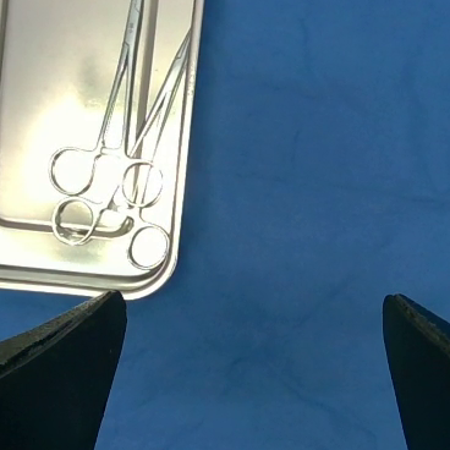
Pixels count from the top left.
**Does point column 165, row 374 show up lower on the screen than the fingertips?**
yes

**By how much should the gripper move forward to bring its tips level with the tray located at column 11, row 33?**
21.0 cm

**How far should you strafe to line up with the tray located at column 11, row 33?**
16.2 cm to the left

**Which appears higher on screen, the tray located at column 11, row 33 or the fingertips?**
the tray located at column 11, row 33

